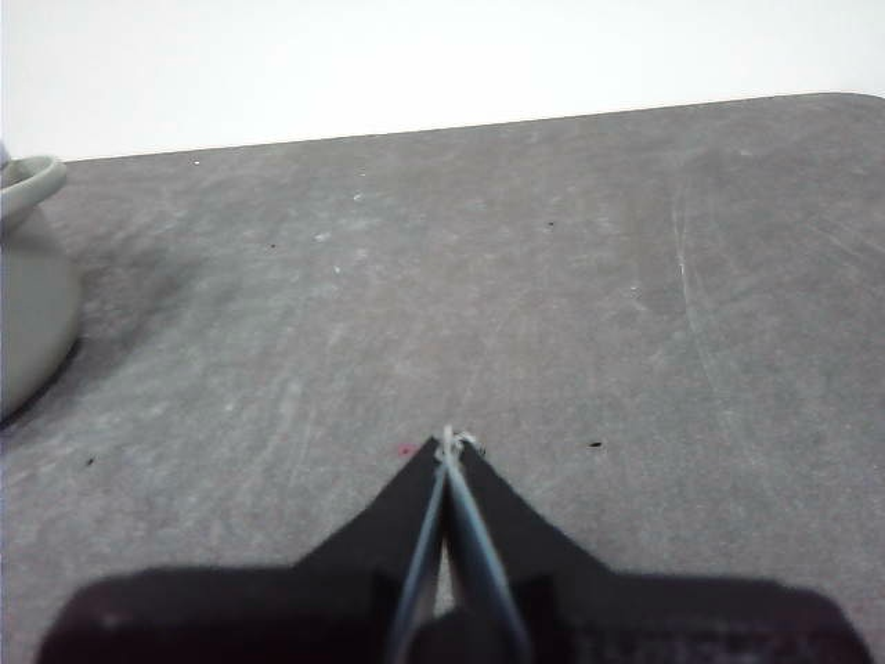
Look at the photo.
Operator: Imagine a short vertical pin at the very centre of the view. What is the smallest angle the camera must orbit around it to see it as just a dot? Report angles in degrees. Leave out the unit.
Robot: 56
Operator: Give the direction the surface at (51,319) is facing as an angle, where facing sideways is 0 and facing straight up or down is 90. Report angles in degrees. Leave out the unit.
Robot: 2
